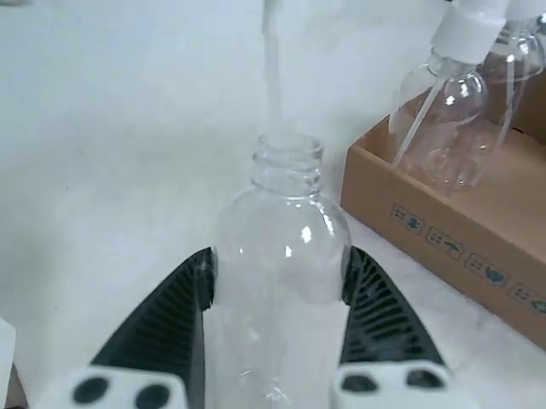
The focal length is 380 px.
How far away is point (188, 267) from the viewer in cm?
12.3

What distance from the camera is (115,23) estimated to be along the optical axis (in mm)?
434

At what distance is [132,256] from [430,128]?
181 millimetres

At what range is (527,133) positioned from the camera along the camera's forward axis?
11.29 inches

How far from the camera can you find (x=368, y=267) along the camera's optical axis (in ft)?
0.40

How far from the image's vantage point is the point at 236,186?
0.27 metres

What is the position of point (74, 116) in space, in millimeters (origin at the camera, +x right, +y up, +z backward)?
(-174, 75, -325)

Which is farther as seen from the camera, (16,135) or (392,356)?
(16,135)

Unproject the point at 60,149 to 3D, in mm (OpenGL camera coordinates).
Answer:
(-170, 43, -298)

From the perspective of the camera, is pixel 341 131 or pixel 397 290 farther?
pixel 341 131

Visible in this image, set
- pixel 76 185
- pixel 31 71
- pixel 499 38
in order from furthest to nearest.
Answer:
pixel 31 71
pixel 76 185
pixel 499 38

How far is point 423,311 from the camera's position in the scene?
0.679 ft

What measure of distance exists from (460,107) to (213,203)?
6.27 inches

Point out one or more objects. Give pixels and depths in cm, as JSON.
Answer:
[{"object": "open bottle", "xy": [281, 247], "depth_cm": 14.3}]

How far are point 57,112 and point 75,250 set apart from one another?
155 mm

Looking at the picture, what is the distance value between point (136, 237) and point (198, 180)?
2.33 inches

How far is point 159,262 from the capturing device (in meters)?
0.23

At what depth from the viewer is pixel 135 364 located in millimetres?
81
